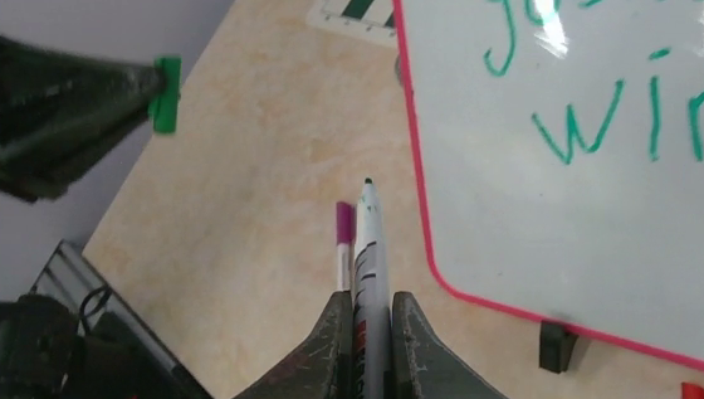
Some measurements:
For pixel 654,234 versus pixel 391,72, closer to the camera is pixel 654,234.
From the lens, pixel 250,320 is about 49.3 centimetres away.
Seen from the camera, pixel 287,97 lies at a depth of 60.6 centimetres.
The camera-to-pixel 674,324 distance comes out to 25.2 centimetres.
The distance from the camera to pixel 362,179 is 48.3 centimetres.
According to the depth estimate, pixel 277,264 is 50.2 centimetres from the camera.
